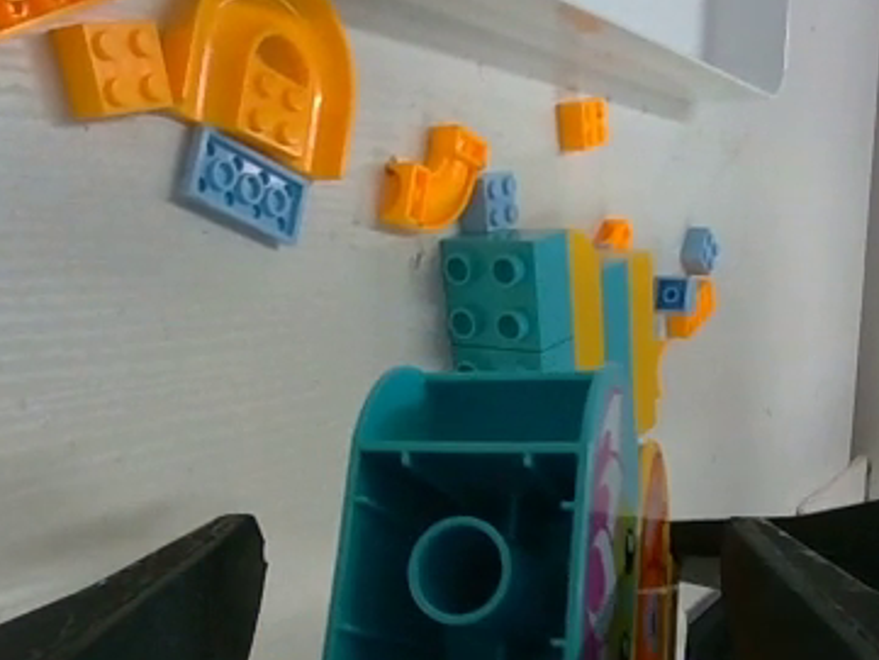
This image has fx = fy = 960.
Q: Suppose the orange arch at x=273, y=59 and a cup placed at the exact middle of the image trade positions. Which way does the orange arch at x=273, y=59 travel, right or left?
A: right
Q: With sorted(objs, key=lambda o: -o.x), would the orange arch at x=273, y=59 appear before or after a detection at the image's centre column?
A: after
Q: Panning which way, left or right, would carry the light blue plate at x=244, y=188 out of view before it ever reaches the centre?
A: right
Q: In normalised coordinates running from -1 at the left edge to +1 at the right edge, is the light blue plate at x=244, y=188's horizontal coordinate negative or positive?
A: negative
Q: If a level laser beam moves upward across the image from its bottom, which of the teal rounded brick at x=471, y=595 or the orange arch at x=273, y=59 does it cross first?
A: the teal rounded brick
